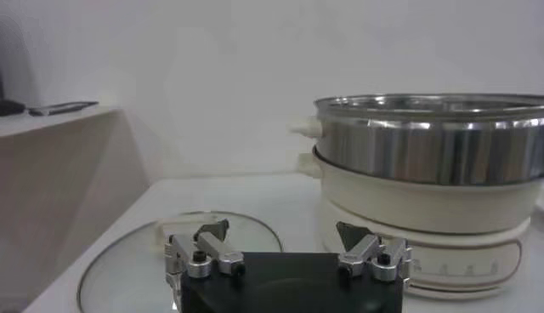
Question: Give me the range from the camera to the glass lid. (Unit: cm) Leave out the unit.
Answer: 40.5

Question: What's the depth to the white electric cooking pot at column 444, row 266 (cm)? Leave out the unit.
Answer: 29.6

